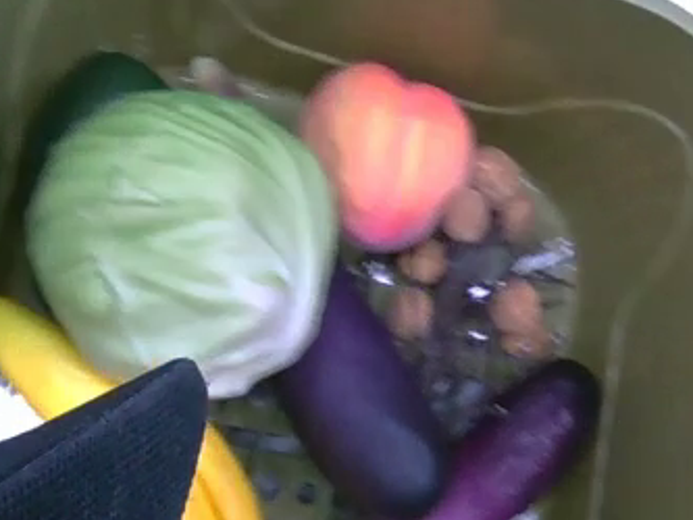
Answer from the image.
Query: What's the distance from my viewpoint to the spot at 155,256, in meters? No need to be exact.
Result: 0.28 meters
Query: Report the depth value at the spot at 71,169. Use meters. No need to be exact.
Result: 0.29 meters
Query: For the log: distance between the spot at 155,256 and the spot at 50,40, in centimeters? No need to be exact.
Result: 9 centimeters
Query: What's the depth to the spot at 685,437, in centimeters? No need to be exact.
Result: 32 centimeters
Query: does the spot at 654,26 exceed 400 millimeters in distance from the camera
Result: no
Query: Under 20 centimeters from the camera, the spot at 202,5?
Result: no
